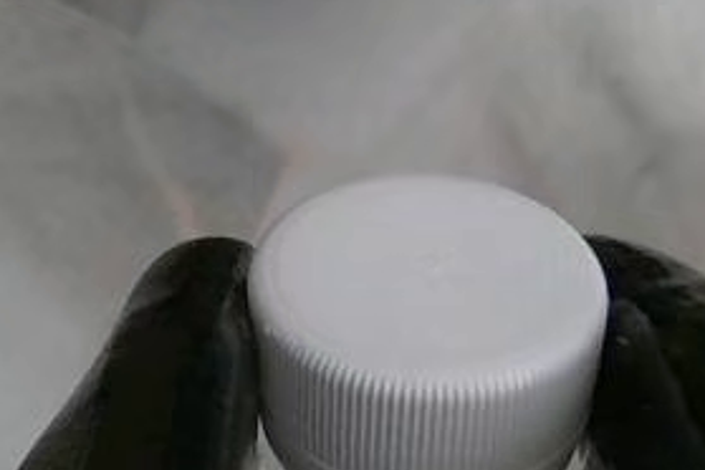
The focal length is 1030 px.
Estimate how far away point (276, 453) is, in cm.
8.5
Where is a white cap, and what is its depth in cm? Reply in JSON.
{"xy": [430, 309], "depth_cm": 8.1}
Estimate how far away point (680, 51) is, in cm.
68.9
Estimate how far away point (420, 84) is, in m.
0.687
